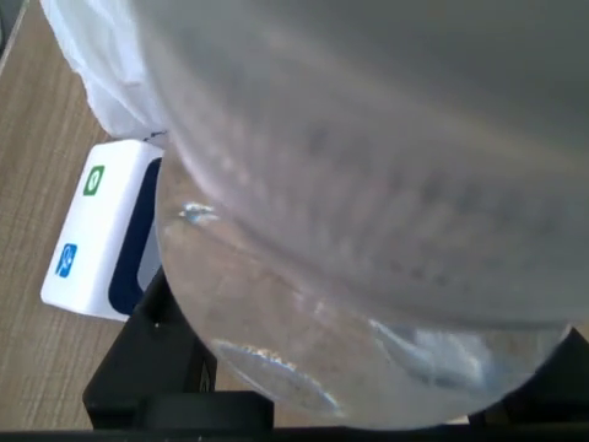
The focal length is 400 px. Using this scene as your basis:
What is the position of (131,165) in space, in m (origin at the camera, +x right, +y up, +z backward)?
(-0.099, 0.034, -0.242)

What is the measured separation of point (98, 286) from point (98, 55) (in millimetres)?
137

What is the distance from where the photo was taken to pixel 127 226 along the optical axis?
24.0cm

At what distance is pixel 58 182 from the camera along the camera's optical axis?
25.2 centimetres

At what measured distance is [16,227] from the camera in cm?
23.5

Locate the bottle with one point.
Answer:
(388, 184)

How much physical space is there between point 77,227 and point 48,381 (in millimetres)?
97

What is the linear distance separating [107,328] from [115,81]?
162mm

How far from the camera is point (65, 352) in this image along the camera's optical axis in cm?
25.1

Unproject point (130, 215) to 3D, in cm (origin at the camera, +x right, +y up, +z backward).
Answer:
(-10.0, 0.4, -24.1)

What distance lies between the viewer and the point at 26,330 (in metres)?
0.24

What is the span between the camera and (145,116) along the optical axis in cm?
26.4

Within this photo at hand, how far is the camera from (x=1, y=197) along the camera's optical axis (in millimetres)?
231

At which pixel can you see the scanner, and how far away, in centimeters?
(100, 240), 23.3 centimeters

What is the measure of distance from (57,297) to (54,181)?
7.4 centimetres

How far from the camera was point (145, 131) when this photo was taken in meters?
0.27
